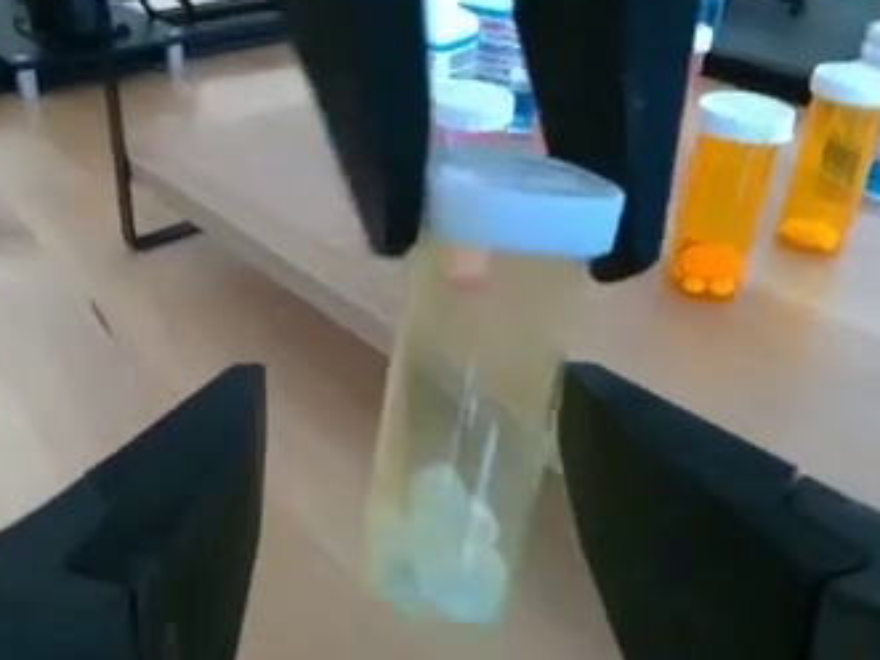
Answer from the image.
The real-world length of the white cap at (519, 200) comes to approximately 0.9 inches.
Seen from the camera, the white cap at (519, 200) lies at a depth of 3.9 inches.
